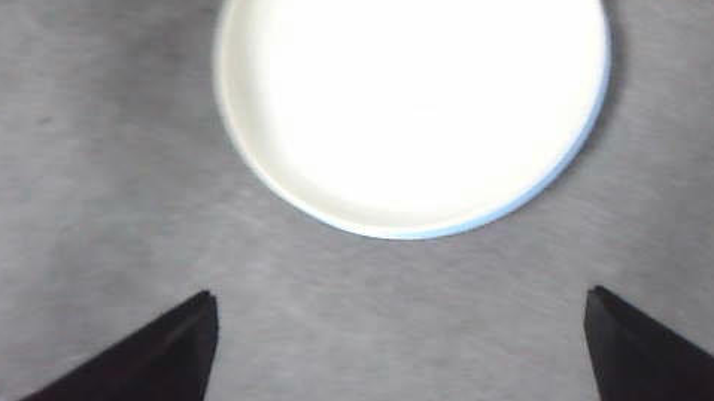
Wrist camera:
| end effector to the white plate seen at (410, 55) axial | 274 mm |
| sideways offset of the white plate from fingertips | 5 mm to the right |
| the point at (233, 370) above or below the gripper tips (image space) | below |
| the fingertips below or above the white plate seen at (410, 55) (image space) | below |
